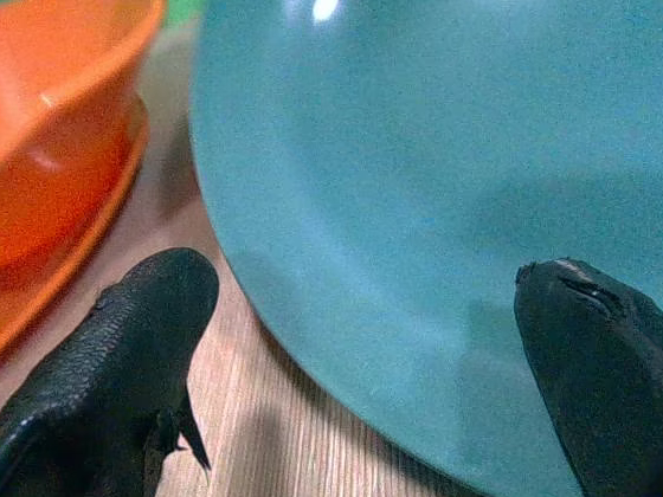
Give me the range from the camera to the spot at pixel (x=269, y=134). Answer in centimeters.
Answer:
14.3 cm
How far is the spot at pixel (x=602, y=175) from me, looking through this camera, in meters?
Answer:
0.115 m
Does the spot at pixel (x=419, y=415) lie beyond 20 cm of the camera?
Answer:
no
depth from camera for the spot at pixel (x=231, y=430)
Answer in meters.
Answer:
0.119 m
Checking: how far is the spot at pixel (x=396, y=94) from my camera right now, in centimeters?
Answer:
14.8 cm
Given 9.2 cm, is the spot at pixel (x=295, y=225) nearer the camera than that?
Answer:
no
